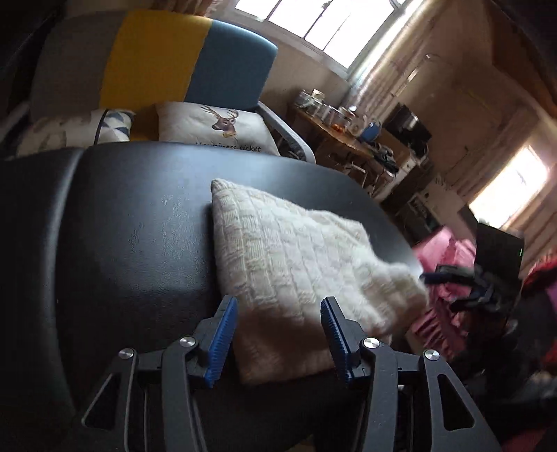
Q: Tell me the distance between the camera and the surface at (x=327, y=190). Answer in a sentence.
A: The camera is 0.605 meters from the surface at (x=327, y=190).
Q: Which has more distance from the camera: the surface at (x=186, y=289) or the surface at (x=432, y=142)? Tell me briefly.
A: the surface at (x=432, y=142)
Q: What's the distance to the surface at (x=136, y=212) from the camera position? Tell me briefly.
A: Maybe 0.254 meters.
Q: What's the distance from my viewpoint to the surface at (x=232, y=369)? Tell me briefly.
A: Around 0.195 meters.
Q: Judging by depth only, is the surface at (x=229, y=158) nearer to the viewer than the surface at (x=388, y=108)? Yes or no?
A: Yes.
